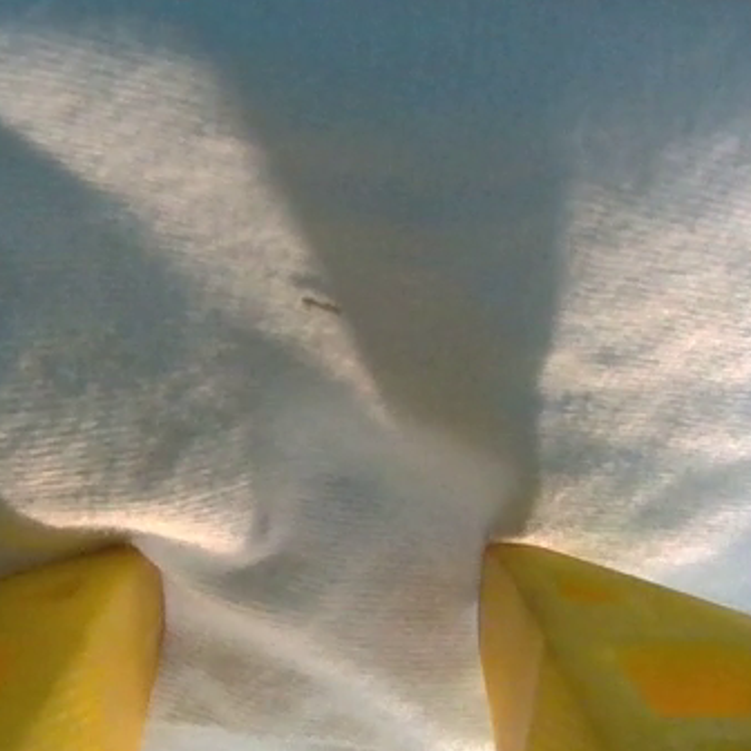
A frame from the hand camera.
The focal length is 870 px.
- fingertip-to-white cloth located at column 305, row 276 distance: 3.9 cm
